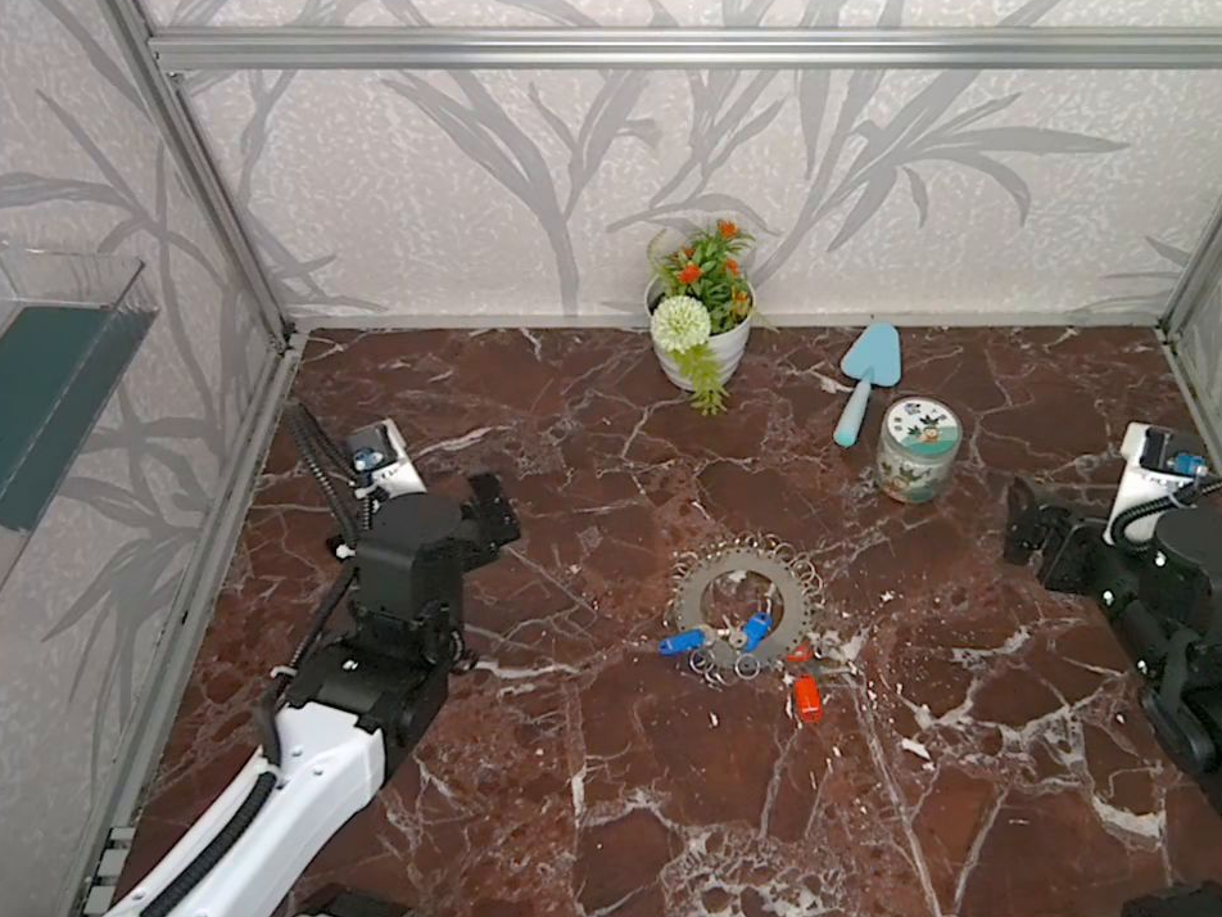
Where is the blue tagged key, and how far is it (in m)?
(756, 631), 0.958 m
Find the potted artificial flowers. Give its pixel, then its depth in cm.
(698, 299), 105.1 cm
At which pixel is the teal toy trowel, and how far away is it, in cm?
(876, 356), 119.4 cm
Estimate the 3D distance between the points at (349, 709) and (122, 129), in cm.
71.3
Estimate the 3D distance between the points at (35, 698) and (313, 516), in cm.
30.6
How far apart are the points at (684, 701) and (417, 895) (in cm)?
28.3
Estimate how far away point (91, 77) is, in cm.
91.1
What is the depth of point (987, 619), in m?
0.978
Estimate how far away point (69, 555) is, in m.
0.880
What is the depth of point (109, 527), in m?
0.935
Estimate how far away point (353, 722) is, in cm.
56.2
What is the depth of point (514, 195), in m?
1.137
